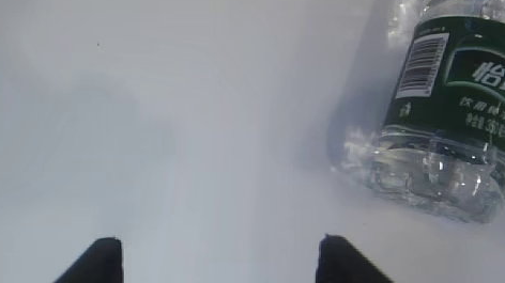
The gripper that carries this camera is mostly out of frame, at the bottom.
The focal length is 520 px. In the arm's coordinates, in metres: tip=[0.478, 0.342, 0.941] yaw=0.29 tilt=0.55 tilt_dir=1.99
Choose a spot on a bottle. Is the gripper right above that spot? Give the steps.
Bottle: at (445, 152)
Spot straight below the gripper: (237, 249)
Error right in the image ≈ 0.090 m
Error up in the image ≈ 0.044 m
Image right, in the arm's axes = (cos(yaw), sin(yaw)) = (cos(0.29), sin(0.29)) = (0.958, 0.286)
Image up, in the arm's axes = (-sin(yaw), cos(yaw)) = (-0.286, 0.958)
Move = error right · image right + error up · image up = 0.090 · (0.958, 0.286) + 0.044 · (-0.286, 0.958) = (0.074, 0.068) m
Goal = tip + move = (0.478, 0.342) + (0.074, 0.068) = (0.552, 0.410) m
Distance to move = √(0.074² + 0.068²) = 0.100 m
Lined up (within 0.02 m)? 0.100 ≥ 0.02, so no
